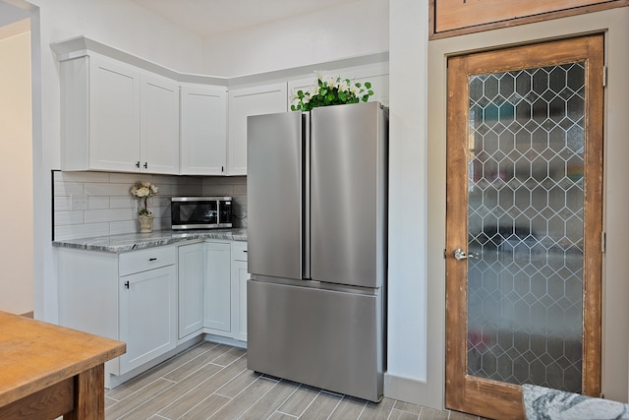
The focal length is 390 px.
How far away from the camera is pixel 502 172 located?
2.20 metres

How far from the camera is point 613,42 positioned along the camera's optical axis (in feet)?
6.32

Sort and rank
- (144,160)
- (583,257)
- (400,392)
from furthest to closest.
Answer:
(144,160) → (400,392) → (583,257)

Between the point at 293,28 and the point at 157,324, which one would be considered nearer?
the point at 157,324

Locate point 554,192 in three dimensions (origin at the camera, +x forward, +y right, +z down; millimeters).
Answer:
(2084, 1297, -95)

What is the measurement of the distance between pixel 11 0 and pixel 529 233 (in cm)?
359

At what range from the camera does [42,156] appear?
107 inches

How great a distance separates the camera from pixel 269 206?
2.59 metres

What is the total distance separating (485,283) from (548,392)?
3.75 ft

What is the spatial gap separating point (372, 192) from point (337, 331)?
896 millimetres

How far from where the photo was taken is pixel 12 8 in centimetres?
274

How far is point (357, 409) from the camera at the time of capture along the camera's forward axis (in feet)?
7.55

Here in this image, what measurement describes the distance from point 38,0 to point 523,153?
332 cm

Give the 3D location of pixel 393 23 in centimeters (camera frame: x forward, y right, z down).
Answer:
(240, 49, -116)

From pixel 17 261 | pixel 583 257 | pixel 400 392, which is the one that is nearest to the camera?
pixel 583 257

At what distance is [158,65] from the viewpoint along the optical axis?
3115mm

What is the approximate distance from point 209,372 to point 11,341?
191 centimetres

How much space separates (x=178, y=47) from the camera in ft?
12.7

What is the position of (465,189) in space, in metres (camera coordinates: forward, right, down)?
(2.27, 0.89, -0.12)

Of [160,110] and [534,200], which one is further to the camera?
[160,110]

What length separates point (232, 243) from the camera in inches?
124

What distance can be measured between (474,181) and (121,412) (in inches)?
97.1

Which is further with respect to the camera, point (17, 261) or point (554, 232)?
point (17, 261)
